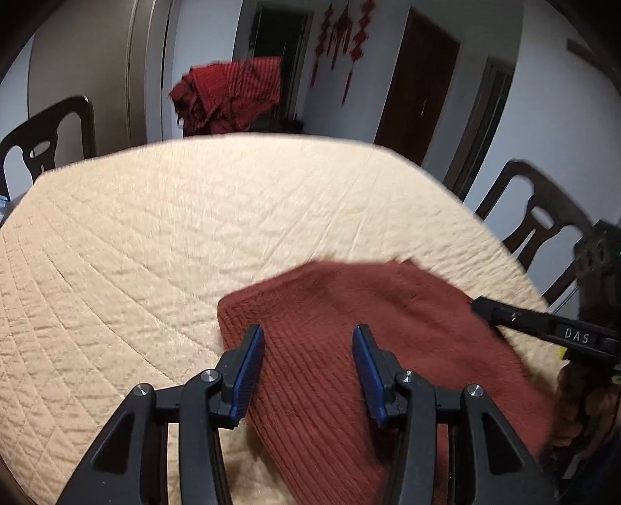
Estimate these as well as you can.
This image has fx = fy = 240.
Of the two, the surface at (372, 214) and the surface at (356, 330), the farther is the surface at (372, 214).
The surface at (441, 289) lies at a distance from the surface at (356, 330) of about 92 mm.
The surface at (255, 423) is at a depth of 91 mm.
